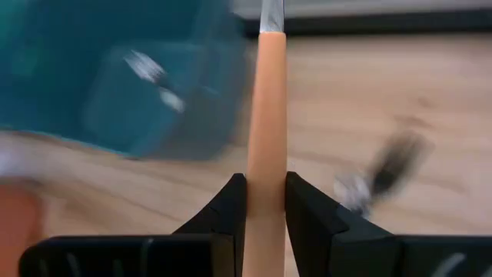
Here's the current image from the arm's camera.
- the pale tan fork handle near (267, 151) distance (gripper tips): 1.7 cm
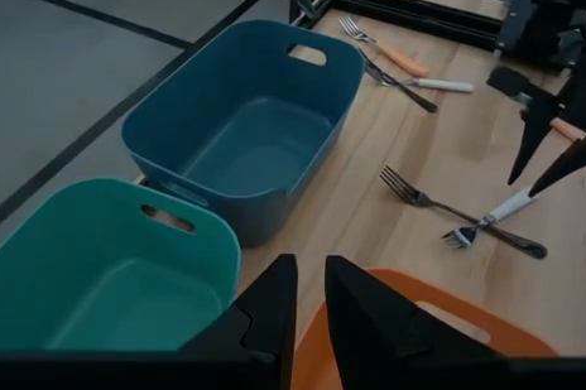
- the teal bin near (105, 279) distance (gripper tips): 38.0 cm
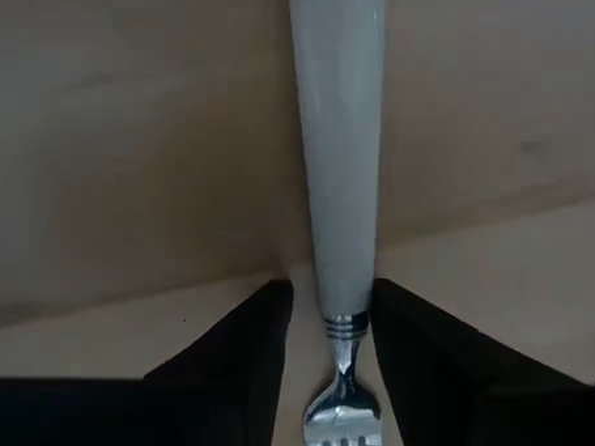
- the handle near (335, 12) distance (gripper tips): 6.7 cm
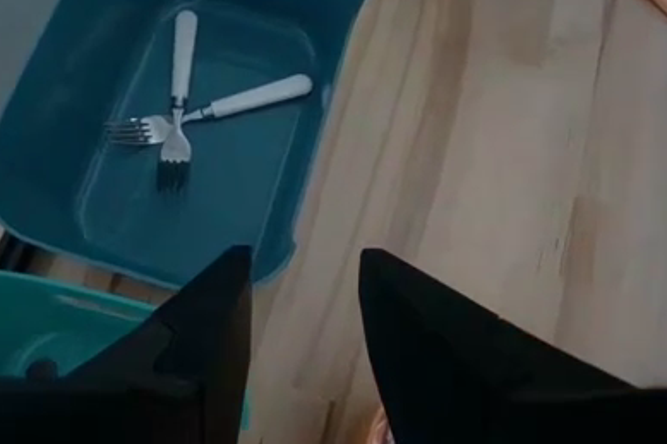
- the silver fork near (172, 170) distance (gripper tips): 33.2 cm
